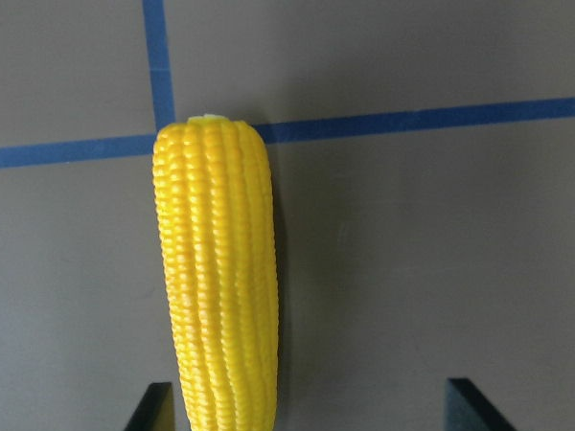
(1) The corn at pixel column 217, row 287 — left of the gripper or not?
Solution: yep
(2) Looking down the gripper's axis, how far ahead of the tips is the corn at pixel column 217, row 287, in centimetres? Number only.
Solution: 2.2
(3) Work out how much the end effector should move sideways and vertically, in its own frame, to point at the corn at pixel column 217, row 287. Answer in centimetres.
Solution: left by 3.4 and up by 3.3
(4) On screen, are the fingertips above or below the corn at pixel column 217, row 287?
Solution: below
